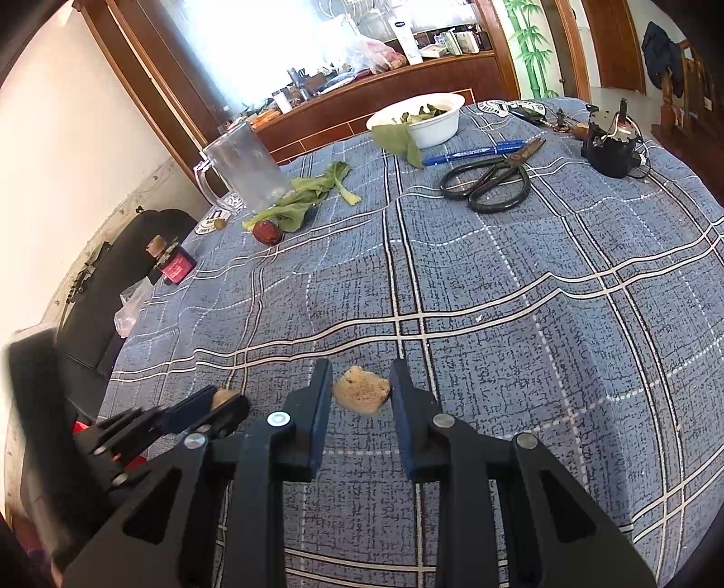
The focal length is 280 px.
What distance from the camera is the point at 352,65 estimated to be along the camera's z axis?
694 millimetres

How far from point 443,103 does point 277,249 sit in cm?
33.0

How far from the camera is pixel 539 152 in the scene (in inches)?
9.42

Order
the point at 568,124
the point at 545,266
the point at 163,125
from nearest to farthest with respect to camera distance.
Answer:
the point at 545,266 < the point at 568,124 < the point at 163,125

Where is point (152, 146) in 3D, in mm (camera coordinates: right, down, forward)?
(-1204, -887, 1104)

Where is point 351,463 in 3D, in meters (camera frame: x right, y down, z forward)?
(-0.004, 0.094, 0.139)

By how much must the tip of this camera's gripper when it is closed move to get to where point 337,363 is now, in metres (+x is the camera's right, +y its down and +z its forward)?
(-0.015, 0.007, 0.057)

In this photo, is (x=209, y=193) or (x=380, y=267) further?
(x=209, y=193)

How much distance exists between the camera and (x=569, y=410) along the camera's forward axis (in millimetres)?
105

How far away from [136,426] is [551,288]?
284mm

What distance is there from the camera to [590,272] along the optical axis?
0.14 meters

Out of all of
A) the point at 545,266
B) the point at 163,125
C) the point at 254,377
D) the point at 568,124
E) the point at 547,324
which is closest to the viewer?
the point at 547,324

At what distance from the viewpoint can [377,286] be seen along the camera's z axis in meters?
0.20

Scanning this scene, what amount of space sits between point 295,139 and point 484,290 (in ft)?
3.00

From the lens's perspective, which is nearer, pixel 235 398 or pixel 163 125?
pixel 235 398

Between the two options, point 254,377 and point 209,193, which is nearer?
point 254,377

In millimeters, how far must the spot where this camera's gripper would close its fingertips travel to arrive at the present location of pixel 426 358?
50

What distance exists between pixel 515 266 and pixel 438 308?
64mm

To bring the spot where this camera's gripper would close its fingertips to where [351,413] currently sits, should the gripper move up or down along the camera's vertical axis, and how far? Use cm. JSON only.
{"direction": "down", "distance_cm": 3.3}

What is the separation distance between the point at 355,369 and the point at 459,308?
91mm

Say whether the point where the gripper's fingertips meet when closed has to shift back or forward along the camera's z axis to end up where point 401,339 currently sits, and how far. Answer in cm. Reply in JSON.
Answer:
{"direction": "forward", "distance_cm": 4.3}

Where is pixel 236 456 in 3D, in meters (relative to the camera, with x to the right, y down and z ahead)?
(-0.034, 0.043, 0.063)

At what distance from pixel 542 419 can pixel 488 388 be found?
0.121ft

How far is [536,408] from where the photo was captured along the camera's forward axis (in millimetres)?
116

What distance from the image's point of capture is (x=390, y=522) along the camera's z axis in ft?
0.36

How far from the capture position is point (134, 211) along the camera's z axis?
3.517 ft

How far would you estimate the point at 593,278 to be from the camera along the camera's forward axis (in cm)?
13.8
